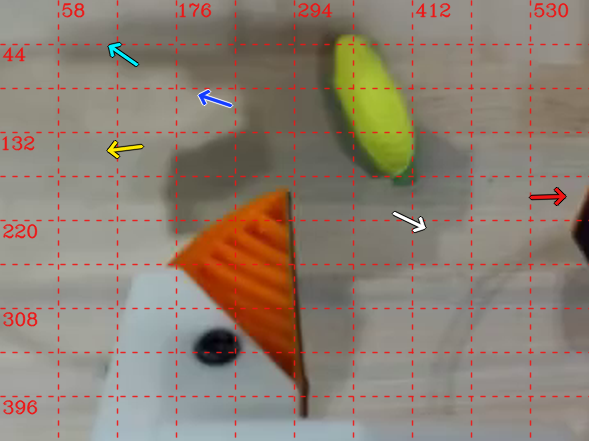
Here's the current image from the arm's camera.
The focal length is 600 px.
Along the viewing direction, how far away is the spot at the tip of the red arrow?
about 15.7 inches
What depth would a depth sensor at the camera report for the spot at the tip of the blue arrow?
about 14.1 inches
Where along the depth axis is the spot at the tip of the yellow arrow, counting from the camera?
about 13.8 inches
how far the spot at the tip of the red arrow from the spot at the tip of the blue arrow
about 9.7 inches
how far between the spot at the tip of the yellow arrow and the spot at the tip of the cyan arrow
about 2.4 inches
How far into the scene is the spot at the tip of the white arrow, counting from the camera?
about 15.2 inches
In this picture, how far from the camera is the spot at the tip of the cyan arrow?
about 13.7 inches
